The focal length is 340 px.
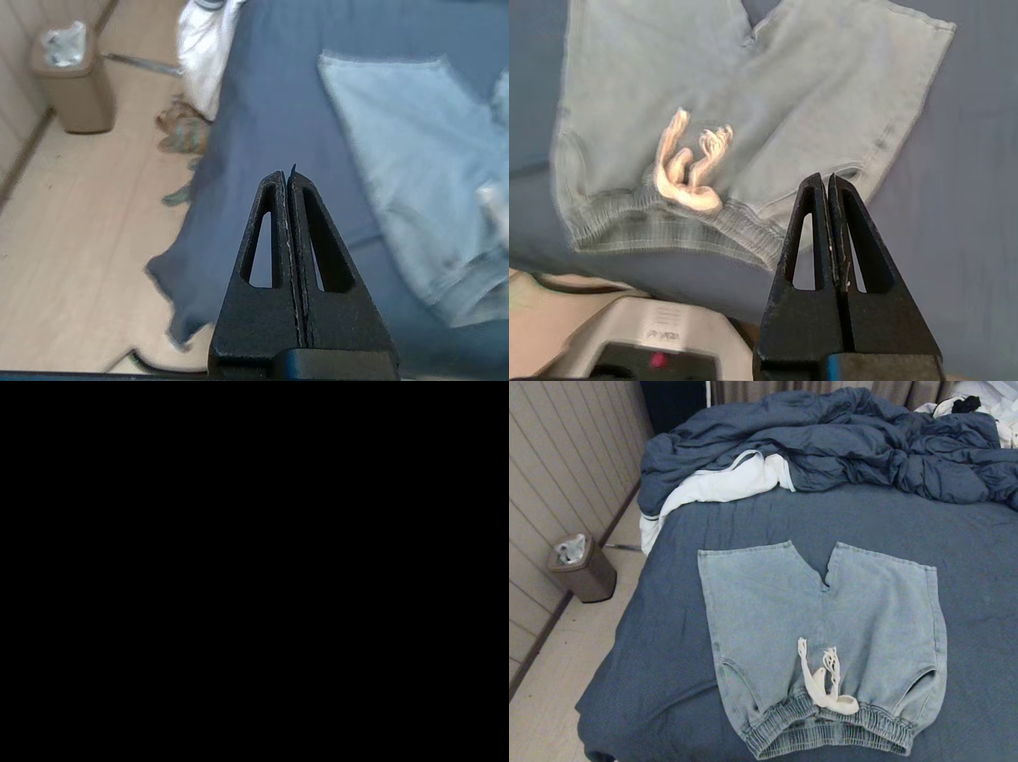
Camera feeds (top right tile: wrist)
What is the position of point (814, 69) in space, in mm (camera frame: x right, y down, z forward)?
(74, -173, 484)

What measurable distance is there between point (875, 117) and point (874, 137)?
29mm

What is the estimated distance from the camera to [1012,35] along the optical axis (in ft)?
1.43

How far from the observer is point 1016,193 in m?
0.38

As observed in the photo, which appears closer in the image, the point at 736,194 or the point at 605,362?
the point at 736,194

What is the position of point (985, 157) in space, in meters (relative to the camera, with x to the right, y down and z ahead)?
(0.274, -0.041, 0.396)

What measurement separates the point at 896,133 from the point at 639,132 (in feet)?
1.19

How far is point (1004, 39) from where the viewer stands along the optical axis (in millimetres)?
437

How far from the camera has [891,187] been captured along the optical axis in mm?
410

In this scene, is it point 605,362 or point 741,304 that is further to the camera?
point 605,362

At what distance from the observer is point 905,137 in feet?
1.40

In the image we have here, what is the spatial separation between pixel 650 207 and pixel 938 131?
15.45 inches

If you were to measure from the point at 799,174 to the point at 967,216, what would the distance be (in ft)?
0.69

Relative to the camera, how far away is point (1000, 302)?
347 mm

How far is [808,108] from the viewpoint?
1.529 feet

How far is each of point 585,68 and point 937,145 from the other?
546 millimetres

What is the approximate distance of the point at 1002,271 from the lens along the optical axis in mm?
355

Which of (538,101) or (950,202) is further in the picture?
(538,101)

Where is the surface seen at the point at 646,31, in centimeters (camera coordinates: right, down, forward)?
(-19.0, -26.0, 57.5)

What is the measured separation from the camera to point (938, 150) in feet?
1.35

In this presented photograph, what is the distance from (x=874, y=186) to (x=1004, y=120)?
0.613ft
